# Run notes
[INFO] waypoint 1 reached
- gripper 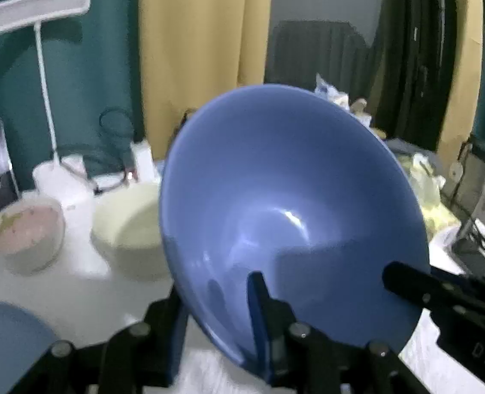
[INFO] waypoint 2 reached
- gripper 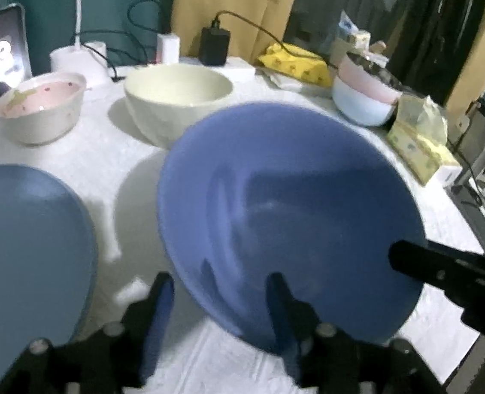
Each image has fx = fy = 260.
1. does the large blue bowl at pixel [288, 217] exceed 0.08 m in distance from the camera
yes
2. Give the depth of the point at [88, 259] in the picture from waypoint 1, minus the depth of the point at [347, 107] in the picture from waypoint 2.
-0.116 m
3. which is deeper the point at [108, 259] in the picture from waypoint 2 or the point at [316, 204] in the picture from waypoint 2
the point at [316, 204] in the picture from waypoint 2
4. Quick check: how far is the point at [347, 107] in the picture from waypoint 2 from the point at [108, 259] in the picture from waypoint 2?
0.401 m
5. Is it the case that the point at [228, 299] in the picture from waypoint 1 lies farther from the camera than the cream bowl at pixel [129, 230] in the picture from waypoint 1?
no
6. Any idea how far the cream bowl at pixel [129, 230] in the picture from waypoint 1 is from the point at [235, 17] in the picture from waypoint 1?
0.363 m
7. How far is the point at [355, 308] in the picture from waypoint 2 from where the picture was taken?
0.136 m
